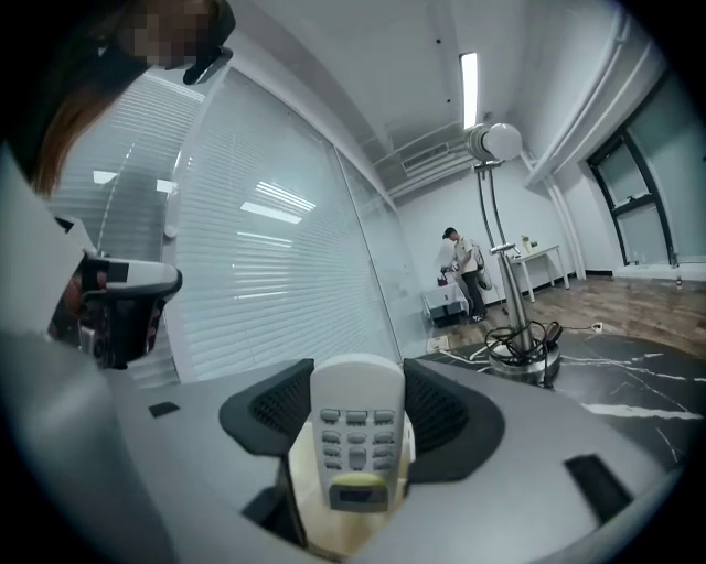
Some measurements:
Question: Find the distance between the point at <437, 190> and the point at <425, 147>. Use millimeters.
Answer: 925 mm

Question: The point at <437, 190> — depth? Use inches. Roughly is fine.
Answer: 121 in

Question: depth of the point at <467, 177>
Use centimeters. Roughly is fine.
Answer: 275 cm

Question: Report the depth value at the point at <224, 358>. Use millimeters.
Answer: 308 mm

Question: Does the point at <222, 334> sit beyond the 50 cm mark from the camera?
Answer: no

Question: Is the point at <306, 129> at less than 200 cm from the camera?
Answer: yes

